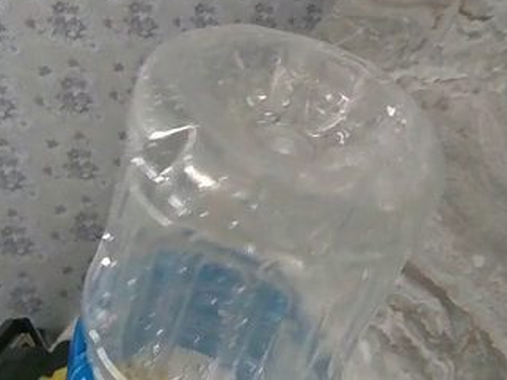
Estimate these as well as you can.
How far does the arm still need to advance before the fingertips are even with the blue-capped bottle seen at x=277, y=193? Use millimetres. 37
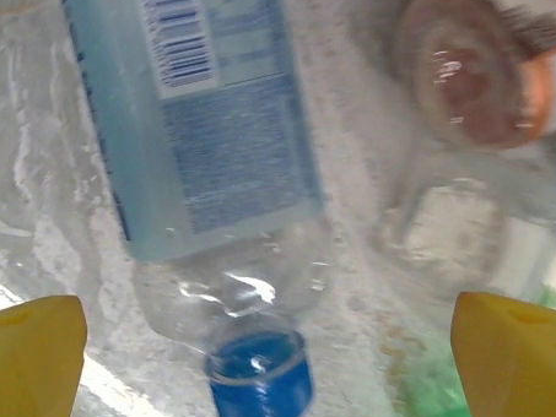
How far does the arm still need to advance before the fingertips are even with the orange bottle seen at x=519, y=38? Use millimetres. 61
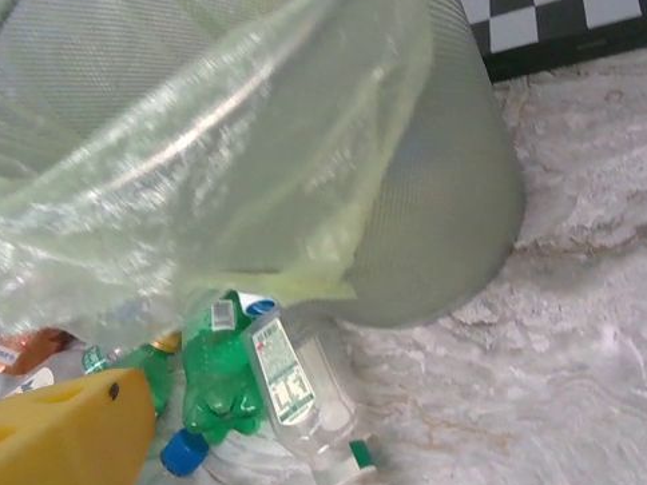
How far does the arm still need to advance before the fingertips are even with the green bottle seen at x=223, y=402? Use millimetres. 207
